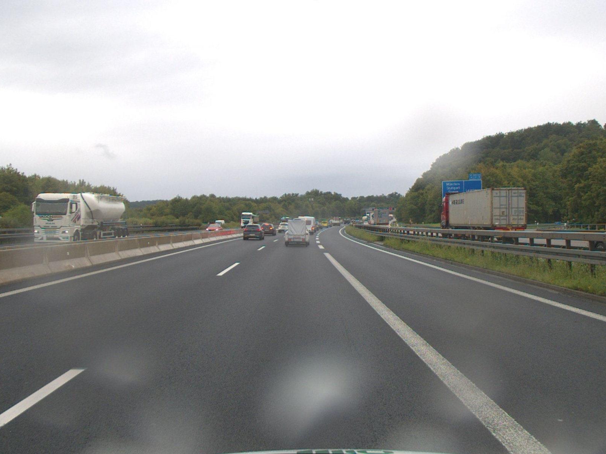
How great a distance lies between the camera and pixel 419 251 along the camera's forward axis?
32.9 meters

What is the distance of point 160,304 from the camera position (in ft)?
38.9

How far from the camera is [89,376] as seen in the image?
6315mm

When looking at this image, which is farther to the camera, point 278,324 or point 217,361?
point 278,324

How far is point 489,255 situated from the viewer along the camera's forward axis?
21.6 meters

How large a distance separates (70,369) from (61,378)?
16.8 inches

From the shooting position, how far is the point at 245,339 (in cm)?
832

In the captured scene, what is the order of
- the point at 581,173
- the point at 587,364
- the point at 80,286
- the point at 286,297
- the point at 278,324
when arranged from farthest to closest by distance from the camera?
the point at 581,173
the point at 80,286
the point at 286,297
the point at 278,324
the point at 587,364

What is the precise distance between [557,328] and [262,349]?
461cm

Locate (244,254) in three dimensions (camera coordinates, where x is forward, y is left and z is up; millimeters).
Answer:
(30216, 2857, -1312)

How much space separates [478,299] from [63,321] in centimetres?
815

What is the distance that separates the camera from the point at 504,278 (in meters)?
17.9

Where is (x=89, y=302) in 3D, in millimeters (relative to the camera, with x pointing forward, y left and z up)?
(12020, 4167, -1409)

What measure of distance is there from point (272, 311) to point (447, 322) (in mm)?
3064

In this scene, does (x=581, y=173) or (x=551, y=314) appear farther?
(x=581, y=173)

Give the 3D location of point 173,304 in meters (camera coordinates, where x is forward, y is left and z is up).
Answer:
(11.83, 2.50, -1.43)

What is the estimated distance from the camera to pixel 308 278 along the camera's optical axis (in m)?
17.8

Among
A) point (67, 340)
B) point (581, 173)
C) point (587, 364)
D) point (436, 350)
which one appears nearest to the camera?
point (587, 364)

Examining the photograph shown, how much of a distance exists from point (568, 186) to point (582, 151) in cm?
356

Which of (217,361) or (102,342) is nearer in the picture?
(217,361)

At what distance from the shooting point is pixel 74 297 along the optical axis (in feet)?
42.1

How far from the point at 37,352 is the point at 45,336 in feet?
3.44

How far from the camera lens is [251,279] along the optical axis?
1744 centimetres
